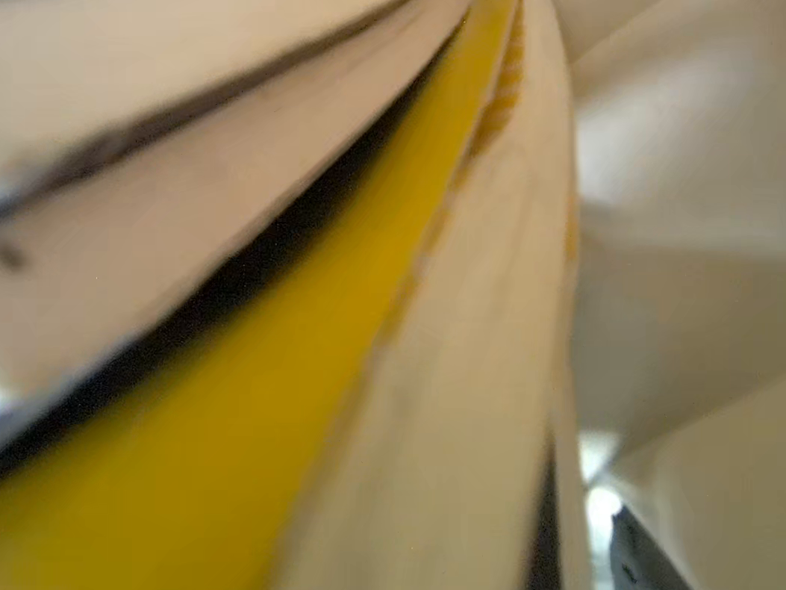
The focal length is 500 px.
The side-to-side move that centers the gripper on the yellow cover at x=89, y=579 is 2.4 cm to the left.
